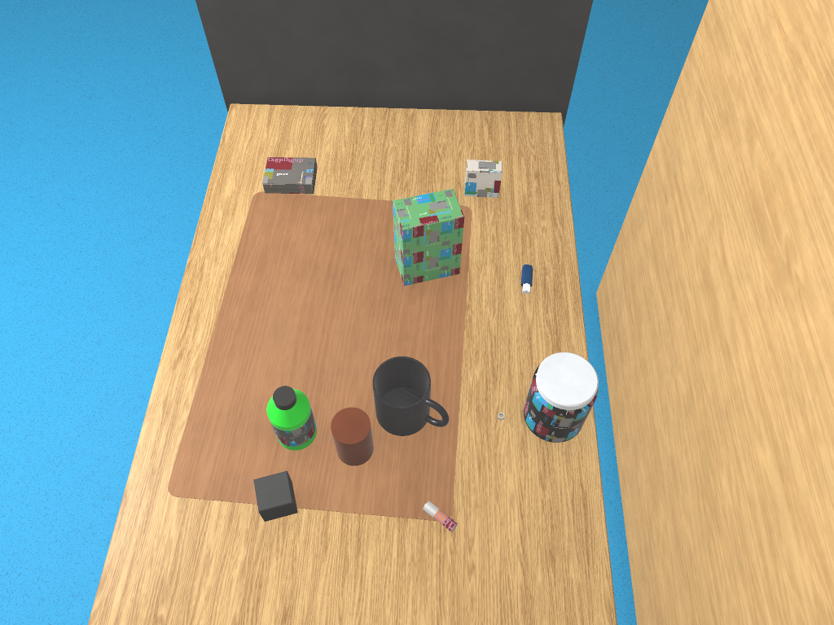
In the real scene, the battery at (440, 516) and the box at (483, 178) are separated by 60.1cm, point to point.
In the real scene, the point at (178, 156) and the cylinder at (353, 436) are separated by 163.3cm, point to point.
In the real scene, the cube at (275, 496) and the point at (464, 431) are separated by 28.6cm, point to point.
